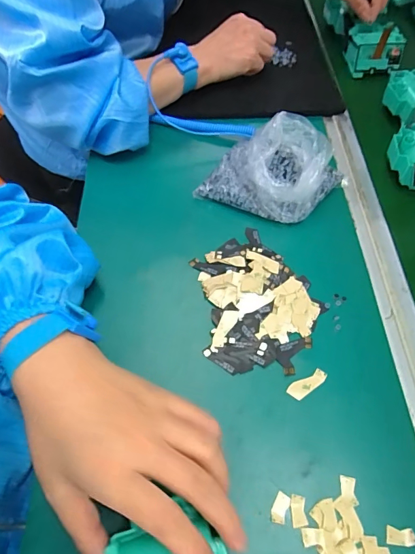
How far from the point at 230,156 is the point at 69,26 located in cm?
20.3

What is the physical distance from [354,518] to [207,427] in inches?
5.33

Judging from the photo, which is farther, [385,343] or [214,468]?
[385,343]

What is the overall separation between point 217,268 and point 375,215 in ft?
0.646

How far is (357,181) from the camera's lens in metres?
0.462

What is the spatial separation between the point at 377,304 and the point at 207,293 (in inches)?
6.52

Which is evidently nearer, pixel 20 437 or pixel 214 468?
pixel 214 468

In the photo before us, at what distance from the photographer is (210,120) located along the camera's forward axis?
1.645 feet

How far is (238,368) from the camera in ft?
1.112

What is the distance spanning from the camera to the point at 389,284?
38.9cm

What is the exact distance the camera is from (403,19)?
27.57 inches

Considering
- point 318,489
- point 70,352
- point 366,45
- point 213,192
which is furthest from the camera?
point 366,45

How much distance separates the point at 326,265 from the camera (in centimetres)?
39.6

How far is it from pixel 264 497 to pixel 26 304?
0.226m

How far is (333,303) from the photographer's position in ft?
1.220

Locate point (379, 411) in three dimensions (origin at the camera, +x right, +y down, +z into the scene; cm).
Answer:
(14.3, 11.2, 32.2)

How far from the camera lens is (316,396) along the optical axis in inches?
12.95

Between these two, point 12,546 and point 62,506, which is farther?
point 12,546

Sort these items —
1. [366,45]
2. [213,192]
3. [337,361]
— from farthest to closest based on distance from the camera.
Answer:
1. [366,45]
2. [213,192]
3. [337,361]

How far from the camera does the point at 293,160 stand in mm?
461

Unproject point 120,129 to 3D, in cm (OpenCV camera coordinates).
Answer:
(-9.6, -16.3, 42.6)

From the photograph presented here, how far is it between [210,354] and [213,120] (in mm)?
314

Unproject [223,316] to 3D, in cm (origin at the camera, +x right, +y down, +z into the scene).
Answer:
(1.5, 3.6, 35.7)
